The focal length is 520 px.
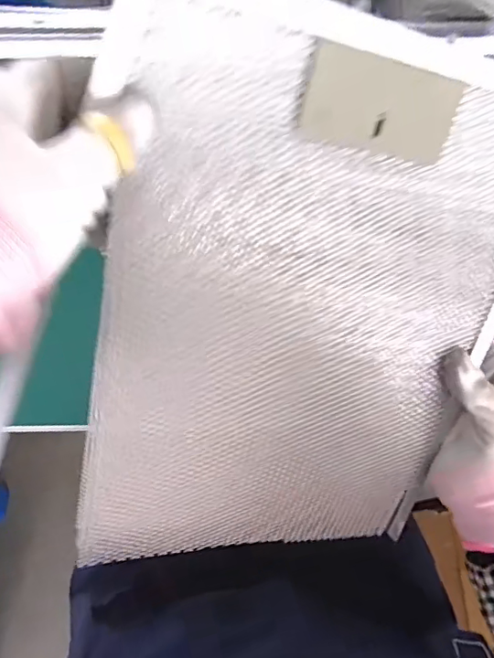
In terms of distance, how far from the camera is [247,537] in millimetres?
382

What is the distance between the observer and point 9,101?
0.199m

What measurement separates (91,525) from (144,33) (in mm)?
273

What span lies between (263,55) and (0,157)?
4.99 inches

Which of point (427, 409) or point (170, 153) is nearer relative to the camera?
point (170, 153)

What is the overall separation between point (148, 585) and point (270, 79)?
41.1 cm

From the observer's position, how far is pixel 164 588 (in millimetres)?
452

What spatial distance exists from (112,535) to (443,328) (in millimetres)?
259

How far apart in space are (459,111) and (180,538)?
1.030ft

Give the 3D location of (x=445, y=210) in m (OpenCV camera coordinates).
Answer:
(0.114, -0.066, 0.317)

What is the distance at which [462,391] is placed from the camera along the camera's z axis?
35.6 cm

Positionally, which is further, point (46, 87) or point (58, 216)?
point (46, 87)

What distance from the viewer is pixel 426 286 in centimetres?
33.9

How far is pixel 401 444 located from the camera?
1.274 feet

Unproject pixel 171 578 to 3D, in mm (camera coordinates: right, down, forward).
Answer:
(-70, 232, 457)

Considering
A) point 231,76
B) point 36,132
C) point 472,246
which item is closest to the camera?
point 36,132

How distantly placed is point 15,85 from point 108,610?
17.33 inches

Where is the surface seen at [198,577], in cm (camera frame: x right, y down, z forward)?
(-4.6, 23.4, 46.5)

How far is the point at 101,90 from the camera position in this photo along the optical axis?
22.8 centimetres

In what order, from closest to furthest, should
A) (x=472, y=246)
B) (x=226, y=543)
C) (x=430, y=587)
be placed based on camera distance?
(x=472, y=246)
(x=226, y=543)
(x=430, y=587)

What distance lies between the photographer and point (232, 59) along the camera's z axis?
0.797ft

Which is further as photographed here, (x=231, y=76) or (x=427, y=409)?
(x=427, y=409)

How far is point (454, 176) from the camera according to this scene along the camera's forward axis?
1.010 ft
